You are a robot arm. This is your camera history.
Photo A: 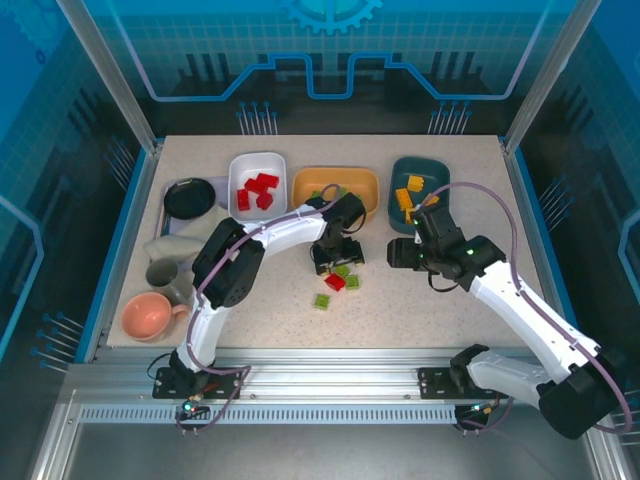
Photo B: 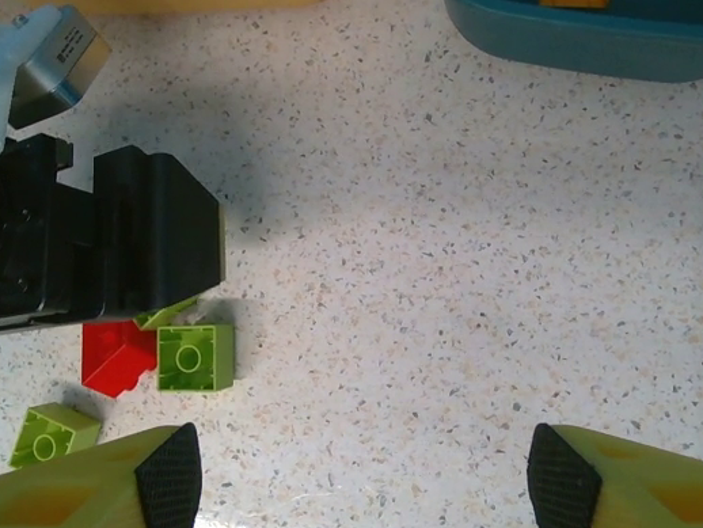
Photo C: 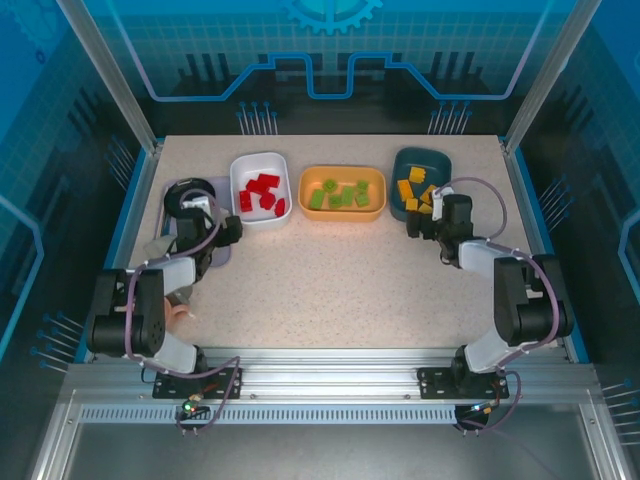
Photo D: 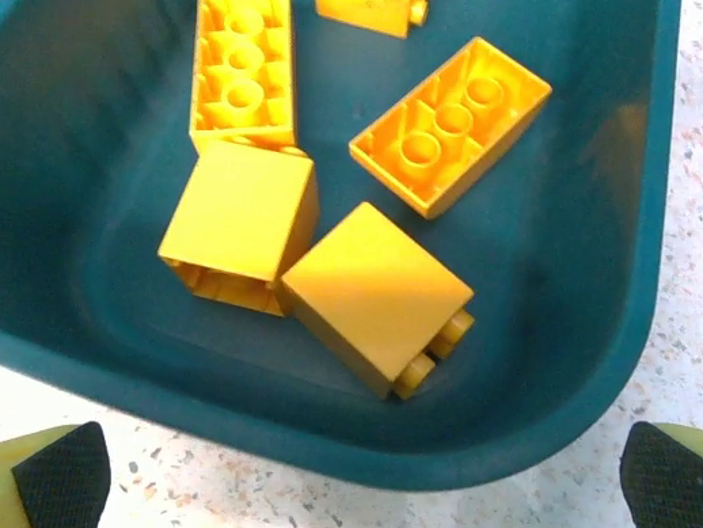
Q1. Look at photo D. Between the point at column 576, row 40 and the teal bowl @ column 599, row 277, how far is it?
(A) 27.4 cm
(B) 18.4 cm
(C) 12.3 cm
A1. C

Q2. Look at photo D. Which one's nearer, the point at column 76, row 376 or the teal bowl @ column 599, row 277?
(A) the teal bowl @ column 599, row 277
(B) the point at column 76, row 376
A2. B

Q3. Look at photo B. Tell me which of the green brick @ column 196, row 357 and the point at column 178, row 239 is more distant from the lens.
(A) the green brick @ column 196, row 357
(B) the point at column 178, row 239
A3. A

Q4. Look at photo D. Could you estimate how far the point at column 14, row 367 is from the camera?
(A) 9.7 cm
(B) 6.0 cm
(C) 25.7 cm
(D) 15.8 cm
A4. A

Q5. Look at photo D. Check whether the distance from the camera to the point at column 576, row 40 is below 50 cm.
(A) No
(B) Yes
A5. B

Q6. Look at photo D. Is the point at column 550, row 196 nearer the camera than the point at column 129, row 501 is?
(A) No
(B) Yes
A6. A

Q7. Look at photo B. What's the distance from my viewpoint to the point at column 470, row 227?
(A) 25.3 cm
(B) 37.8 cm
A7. A

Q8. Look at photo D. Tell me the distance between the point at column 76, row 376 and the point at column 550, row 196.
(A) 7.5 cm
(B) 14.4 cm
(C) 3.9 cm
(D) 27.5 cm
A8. B

